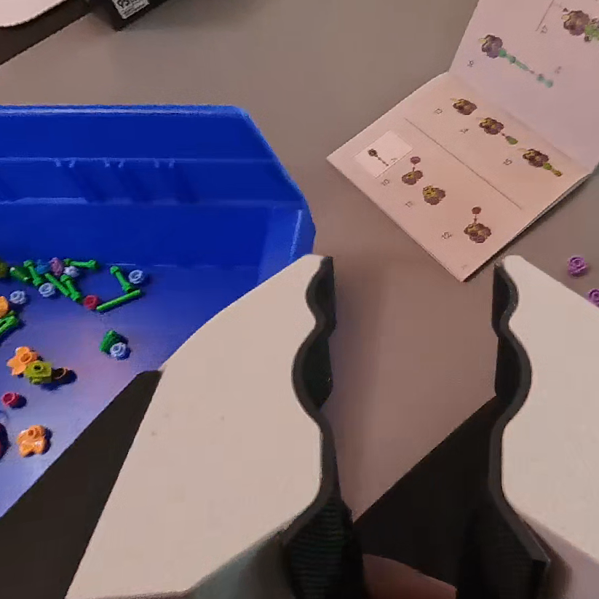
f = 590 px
whats closer to the camera the spot at pixel column 178, row 537 or the spot at pixel column 164, row 300
Format: JSON
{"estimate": "spot at pixel column 178, row 537"}
how far the spot at pixel column 562, row 433 from the spot at pixel column 314, row 282
Use centimetres. Format: JSON
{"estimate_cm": 5.8}
Any idea how far the spot at pixel column 164, row 300 is from the spot at pixel column 255, row 356 (centimetres)? Format: JSON
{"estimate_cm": 24.4}
